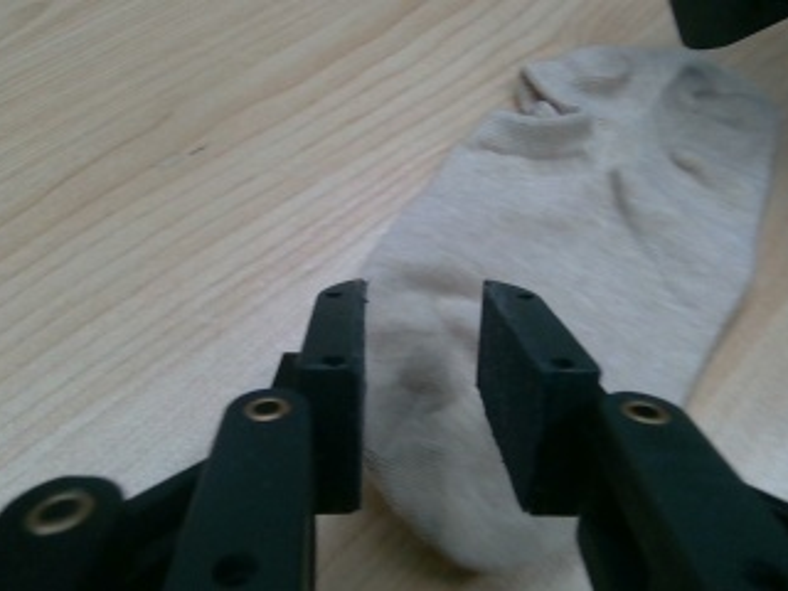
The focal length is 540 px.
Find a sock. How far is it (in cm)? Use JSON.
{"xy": [592, 203], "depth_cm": 14.4}
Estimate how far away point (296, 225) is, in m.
0.15
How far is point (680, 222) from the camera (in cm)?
13.9
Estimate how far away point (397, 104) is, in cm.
18.1
